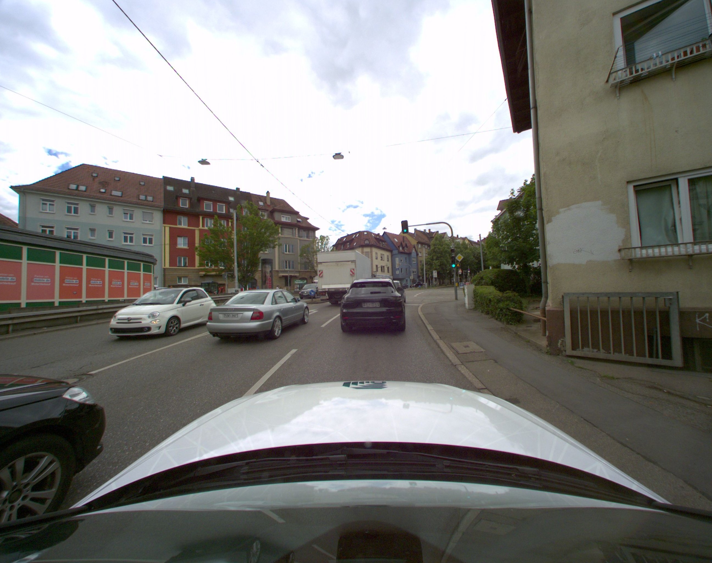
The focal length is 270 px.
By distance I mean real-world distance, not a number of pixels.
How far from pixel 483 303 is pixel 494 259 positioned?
7212mm

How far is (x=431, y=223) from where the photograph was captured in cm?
2000

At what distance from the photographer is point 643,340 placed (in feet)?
14.7

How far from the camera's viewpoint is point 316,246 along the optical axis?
169 feet

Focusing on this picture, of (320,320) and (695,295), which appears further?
(320,320)

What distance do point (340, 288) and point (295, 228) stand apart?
4098 cm

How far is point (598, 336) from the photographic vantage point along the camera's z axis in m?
4.62

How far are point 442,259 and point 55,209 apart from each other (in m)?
65.0

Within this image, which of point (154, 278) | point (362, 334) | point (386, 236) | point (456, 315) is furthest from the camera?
point (386, 236)

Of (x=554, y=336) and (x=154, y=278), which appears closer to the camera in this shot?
(x=554, y=336)

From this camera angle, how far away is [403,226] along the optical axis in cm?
2147

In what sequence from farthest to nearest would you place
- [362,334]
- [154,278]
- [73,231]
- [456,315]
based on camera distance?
[73,231], [154,278], [456,315], [362,334]

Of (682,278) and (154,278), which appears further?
(154,278)

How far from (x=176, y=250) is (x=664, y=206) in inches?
2027

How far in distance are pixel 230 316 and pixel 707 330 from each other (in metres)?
8.83

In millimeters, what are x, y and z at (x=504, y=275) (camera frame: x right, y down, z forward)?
(7960, -267, 14775)

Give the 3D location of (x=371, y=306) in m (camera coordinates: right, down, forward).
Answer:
(0.29, 0.73, 7.51)

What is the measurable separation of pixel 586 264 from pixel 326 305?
15.2m

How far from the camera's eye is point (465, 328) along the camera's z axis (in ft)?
24.7

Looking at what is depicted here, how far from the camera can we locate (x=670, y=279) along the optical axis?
4.22 metres

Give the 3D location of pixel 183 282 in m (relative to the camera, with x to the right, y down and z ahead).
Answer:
(-28.90, 0.40, 43.32)

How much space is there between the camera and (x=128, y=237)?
3912cm

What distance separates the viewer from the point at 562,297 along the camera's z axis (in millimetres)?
4839
